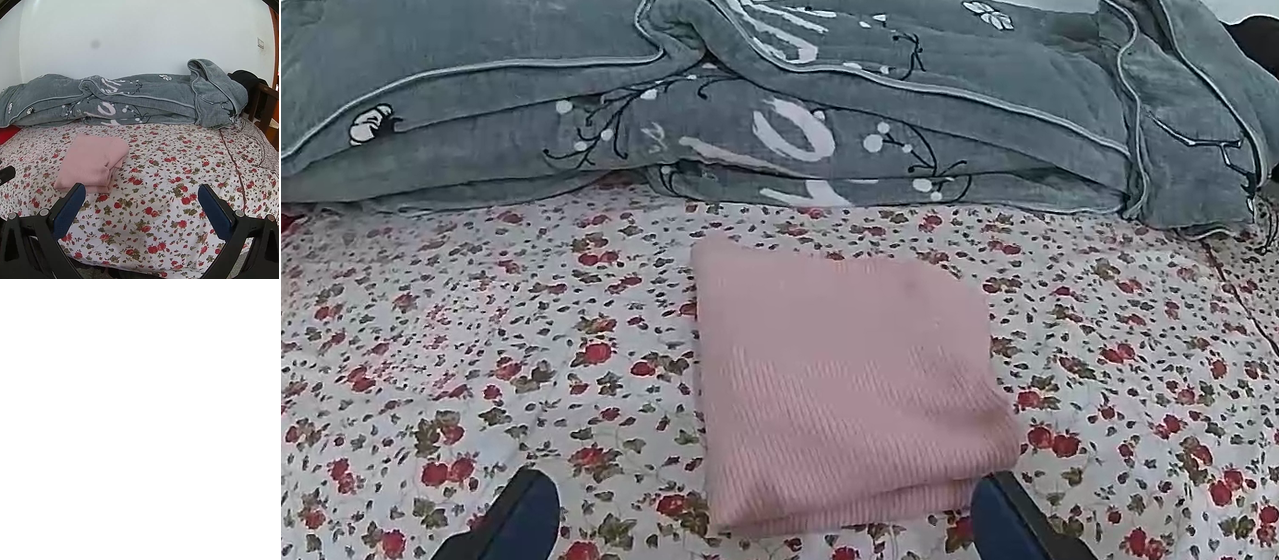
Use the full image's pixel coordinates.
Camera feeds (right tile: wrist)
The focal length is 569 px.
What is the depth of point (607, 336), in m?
0.463
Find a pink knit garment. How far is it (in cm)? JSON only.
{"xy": [849, 393], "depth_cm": 34.2}
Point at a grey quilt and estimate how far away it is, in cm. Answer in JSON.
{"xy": [682, 98], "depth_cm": 59.2}
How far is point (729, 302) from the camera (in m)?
0.419
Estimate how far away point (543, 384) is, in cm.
41.7
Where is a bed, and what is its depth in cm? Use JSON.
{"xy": [313, 347], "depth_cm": 43.7}
